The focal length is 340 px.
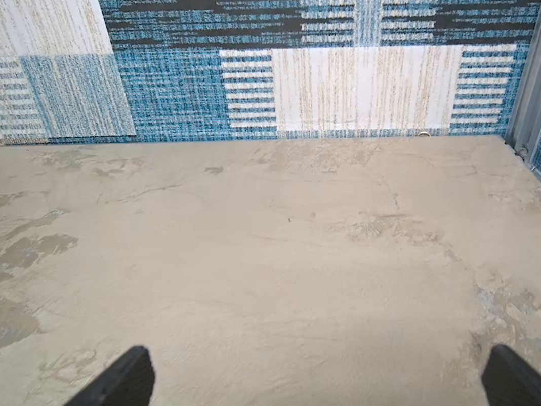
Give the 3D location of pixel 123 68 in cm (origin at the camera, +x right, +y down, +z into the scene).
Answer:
(-19.5, -17.3, 48.6)

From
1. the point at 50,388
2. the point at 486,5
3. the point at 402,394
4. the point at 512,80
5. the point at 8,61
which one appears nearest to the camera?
the point at 402,394

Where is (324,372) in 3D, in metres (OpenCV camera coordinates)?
(0.036, 0.100, 0.222)

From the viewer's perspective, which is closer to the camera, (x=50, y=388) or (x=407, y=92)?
(x=50, y=388)

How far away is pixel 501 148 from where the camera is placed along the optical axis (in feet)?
1.303

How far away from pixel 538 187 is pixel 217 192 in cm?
34.9

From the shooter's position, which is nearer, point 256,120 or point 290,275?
point 290,275

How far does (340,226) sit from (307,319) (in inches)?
3.86

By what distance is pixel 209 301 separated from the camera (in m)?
0.276

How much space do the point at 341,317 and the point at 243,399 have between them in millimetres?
80

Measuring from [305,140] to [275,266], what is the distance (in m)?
0.212

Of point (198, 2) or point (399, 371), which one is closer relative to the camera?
point (399, 371)

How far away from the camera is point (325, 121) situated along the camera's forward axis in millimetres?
486

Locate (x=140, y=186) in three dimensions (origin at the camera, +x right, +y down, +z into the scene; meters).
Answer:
(-0.141, -0.019, 0.410)

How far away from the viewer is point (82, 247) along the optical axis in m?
0.341

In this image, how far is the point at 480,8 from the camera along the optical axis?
377 millimetres

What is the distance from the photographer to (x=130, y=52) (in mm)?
474

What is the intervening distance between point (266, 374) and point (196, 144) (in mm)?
321

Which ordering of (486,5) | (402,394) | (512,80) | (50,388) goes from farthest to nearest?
1. (512,80)
2. (486,5)
3. (50,388)
4. (402,394)

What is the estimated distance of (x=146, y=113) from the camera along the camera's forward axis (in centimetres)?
51.7

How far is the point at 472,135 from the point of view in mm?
430

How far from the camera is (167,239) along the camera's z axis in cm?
33.6

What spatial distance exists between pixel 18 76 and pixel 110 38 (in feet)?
0.480
